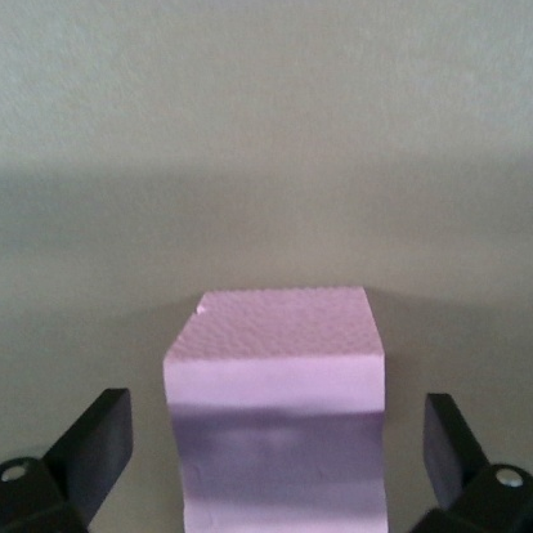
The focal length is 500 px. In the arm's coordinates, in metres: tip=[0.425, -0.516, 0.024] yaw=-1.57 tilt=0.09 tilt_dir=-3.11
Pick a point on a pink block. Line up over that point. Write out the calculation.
Pink block: at (276, 404)
Going straight down, the gripper lands at: (279, 418)
Gap right in the image ≈ 0.001 m
Gap up in the image ≈ 0.023 m
Image right, in the arm's axes = (cos(yaw), sin(yaw)) = (cos(-1.57), sin(-1.57)) = (0.001, -1.000)
Image up, in the arm's axes = (-sin(yaw), cos(yaw)) = (1.000, 0.001)
Move = gap right * image right + gap up * image up = 0.001 * (0.001, -1.000) + 0.023 * (1.000, 0.001) = (0.023, -0.001) m
New position = tip + move = (0.425, -0.516) + (0.023, -0.001) = (0.448, -0.517) m
Length of the move = sqrt(0.023^2 + (-0.001)^2) = 0.023 m
Lined up already (within 0.02 m)? 0.023 >= 0.02, so no
